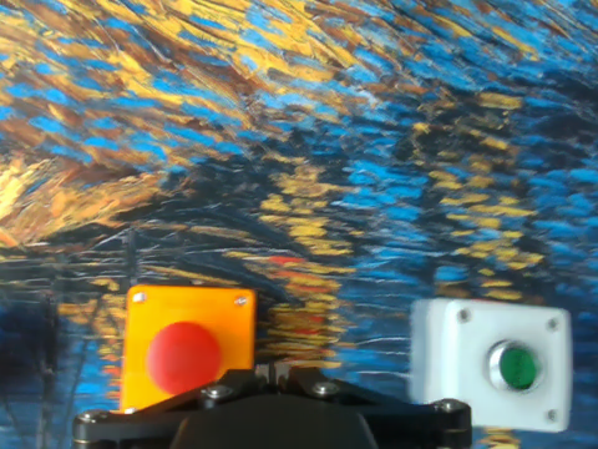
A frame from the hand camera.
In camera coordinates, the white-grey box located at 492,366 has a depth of 12.5 inches.
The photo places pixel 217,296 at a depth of 12.8 inches.
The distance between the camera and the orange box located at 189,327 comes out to 11.9 inches.
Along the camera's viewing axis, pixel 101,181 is 15.4 inches out.
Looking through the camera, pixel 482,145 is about 16.5 inches away.
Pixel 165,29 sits 16.1 inches from the camera.
